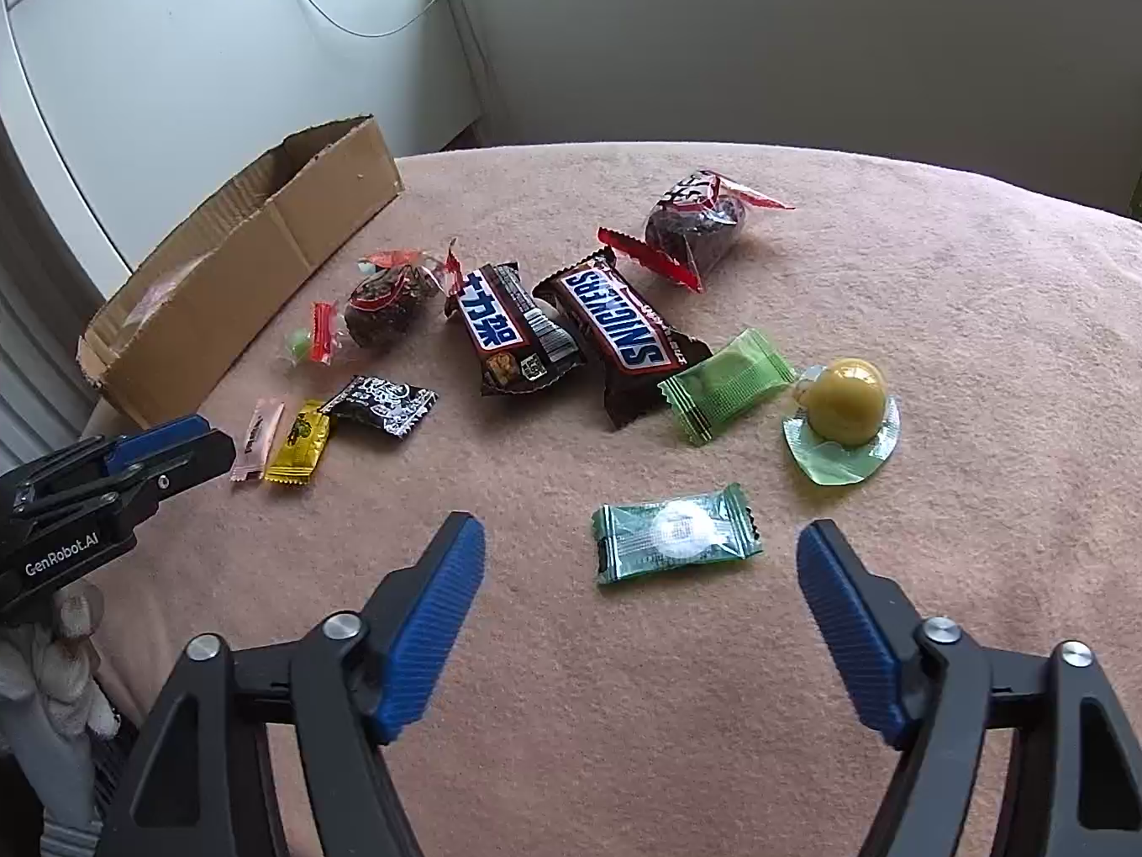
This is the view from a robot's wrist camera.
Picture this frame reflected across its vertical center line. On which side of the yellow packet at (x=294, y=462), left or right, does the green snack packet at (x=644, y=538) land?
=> left
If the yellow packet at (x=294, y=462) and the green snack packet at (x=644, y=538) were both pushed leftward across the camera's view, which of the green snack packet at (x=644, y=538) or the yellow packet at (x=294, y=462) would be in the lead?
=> the yellow packet
